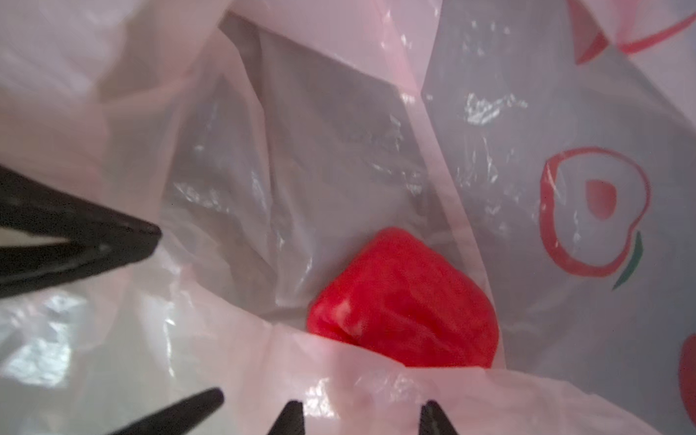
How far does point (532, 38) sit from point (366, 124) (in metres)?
0.09

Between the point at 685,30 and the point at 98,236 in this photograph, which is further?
the point at 685,30

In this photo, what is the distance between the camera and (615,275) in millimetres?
159

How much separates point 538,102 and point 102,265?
7.61 inches

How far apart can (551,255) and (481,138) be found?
0.07 metres

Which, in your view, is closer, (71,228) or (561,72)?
(71,228)

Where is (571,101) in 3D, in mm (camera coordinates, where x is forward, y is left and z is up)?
(160, -114, 55)

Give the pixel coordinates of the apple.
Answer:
[402, 303]

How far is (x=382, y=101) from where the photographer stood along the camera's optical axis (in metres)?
0.17

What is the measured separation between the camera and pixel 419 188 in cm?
16.6

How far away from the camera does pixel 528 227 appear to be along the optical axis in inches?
6.44

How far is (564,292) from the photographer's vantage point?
16.2 centimetres

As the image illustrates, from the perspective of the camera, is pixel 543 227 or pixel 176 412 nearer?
pixel 176 412

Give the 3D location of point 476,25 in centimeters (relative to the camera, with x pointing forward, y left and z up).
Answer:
(16.3, -6.5, 8.9)

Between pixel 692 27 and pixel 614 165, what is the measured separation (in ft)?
0.25

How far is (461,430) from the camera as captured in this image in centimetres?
12.9

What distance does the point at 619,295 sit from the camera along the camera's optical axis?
158 mm

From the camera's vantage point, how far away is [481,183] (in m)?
0.17
